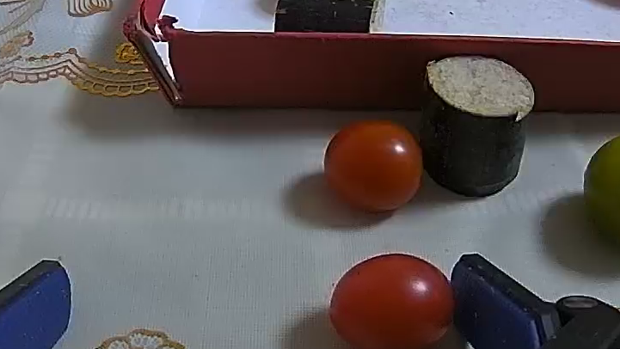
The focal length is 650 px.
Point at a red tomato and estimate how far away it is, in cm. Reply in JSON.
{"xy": [391, 306], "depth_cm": 13.3}
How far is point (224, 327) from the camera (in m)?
0.150
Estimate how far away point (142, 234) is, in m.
0.175
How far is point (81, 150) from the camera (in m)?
0.203
